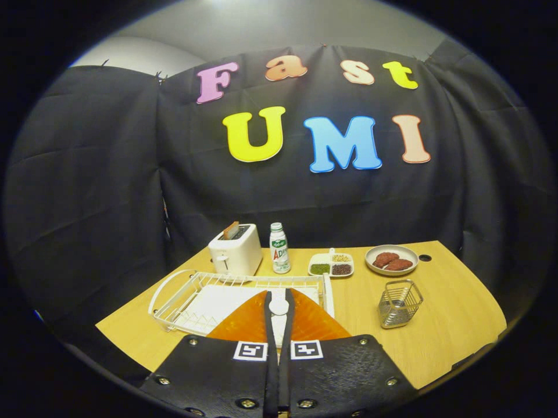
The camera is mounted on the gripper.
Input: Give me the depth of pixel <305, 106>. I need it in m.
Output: That's 0.821 metres.
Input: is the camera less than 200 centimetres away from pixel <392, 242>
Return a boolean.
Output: True
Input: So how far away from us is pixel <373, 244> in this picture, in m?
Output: Depth: 0.868 metres.
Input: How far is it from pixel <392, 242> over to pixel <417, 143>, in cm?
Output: roughly 62.3 centimetres
